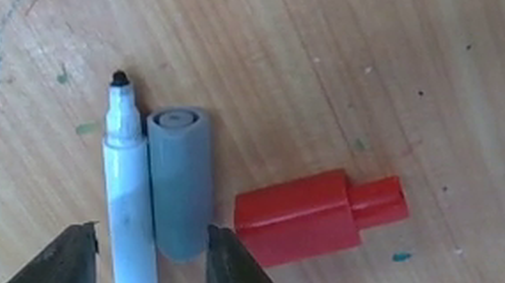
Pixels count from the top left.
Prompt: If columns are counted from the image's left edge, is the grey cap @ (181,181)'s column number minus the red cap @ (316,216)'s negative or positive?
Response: negative

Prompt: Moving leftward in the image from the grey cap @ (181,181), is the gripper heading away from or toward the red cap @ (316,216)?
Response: away from

